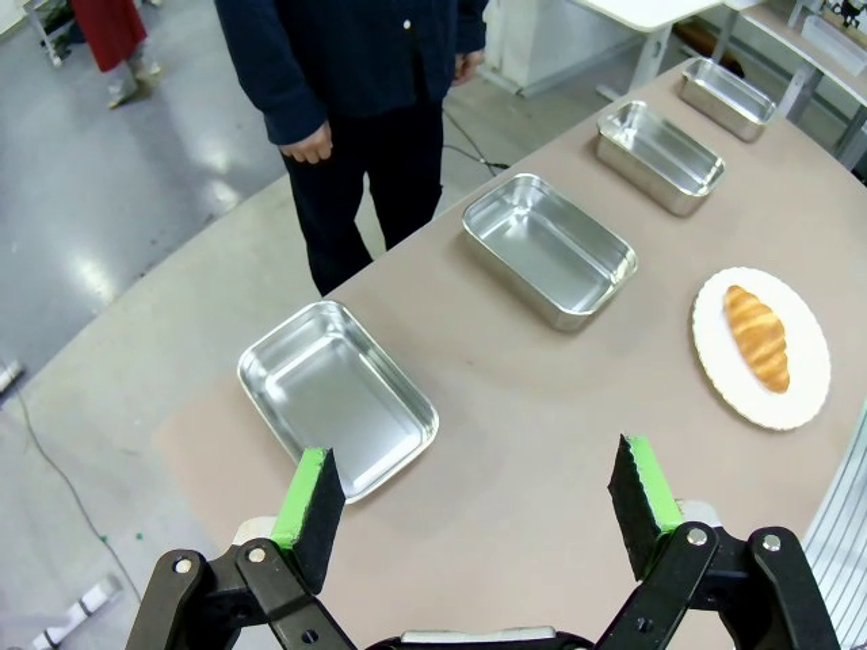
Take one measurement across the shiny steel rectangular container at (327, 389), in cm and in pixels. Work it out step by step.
True size ≈ 13.2 cm
Edges: (281, 444), (388, 356)
Apparent size = √((388 - 281)² + (444 - 356)²) = 139 px
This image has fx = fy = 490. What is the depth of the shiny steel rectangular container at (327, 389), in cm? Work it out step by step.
Distance from the camera = focal length · true size / apparent size = 490 · 13.2 / 139 = 46.5 cm
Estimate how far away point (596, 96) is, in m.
2.145
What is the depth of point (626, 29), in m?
2.191
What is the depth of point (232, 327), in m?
1.564
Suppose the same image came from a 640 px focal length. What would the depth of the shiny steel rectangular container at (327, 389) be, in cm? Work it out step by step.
Distance from the camera = focal length · true size / apparent size = 640 · 13.2 / 139 = 60.8 cm
